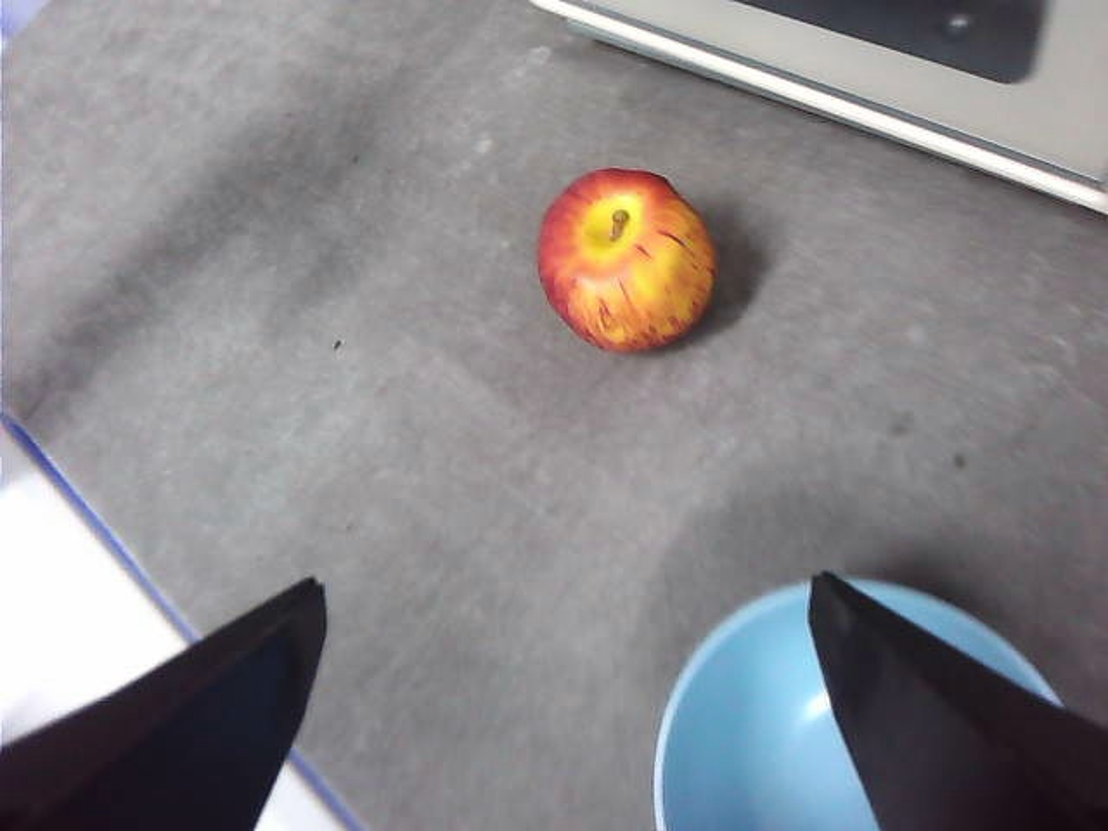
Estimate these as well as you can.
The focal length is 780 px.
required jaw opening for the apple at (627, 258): 3.1 inches
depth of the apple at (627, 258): 12.1 inches
